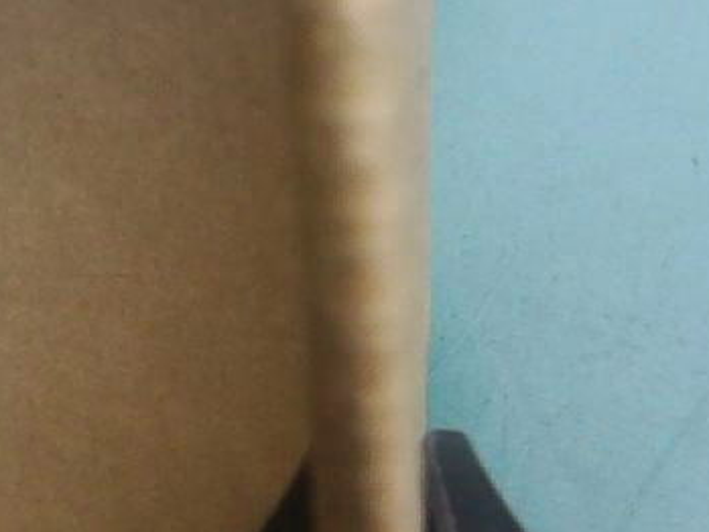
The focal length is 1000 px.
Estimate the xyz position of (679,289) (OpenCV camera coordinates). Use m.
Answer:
(0.119, 0.009, 0.365)

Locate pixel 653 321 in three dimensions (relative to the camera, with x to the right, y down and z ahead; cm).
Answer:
(10.8, 2.0, 36.3)

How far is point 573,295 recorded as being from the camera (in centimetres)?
36.7

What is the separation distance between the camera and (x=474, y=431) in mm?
359

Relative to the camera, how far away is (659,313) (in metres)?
0.363

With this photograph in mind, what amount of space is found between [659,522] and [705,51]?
17.8 centimetres

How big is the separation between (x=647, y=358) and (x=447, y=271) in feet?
0.256

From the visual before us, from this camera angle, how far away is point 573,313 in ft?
1.198

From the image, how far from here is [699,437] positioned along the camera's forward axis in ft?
1.159

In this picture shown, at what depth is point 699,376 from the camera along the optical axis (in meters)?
0.358

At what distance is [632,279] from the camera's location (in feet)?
1.202

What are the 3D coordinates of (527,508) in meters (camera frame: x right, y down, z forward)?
(0.060, 0.085, 0.352)

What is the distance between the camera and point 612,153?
37.7cm

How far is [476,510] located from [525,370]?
268 millimetres

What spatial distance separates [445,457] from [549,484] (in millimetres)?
254

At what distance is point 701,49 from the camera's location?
0.384 m
